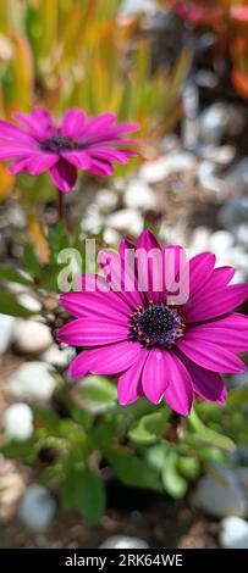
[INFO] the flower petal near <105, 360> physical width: 0.8cm
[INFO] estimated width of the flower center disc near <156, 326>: 1.5cm
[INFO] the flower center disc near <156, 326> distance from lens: 32.2cm
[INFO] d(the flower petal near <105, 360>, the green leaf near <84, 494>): 9.4cm
